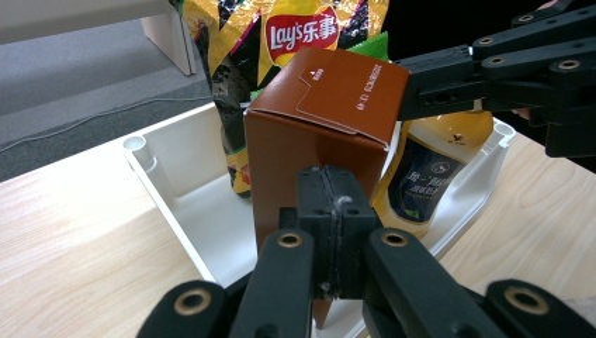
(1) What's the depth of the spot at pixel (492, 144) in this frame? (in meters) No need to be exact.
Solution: About 0.3 m from the camera.
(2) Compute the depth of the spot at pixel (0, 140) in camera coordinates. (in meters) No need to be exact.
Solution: 1.2 m.
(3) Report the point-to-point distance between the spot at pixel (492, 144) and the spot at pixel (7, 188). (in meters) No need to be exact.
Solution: Around 0.5 m.
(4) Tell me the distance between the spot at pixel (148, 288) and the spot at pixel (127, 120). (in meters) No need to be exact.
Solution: The distance is about 1.3 m.
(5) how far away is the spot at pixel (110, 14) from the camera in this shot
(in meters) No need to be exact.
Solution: Close to 1.3 m.
